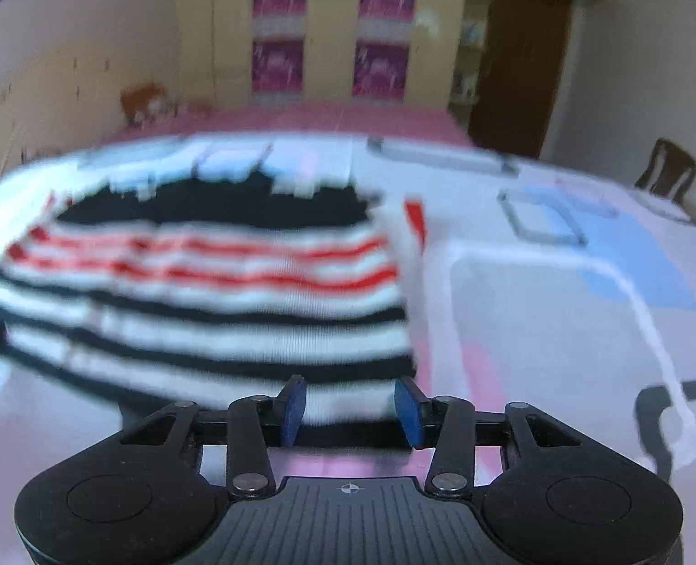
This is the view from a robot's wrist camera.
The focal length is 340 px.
Operator: How do the sweater at (213, 306) and the point at (602, 142) compare, which is closer to the camera? Reply in plain English.
Robot: Comparing how far the sweater at (213, 306) and the point at (602, 142) are from the camera, the nearer is the sweater at (213, 306).
Operator: How do the point at (528, 384) and the point at (403, 76) compare, which is closer to the camera? Reply in plain English.
Robot: Comparing how far the point at (528, 384) and the point at (403, 76) are from the camera, the nearer is the point at (528, 384).
Operator: How do the point at (179, 61) and the point at (255, 294) compare, which is closer to the camera? Reply in plain English.
Robot: Comparing how far the point at (179, 61) and the point at (255, 294) are from the camera, the nearer is the point at (255, 294).
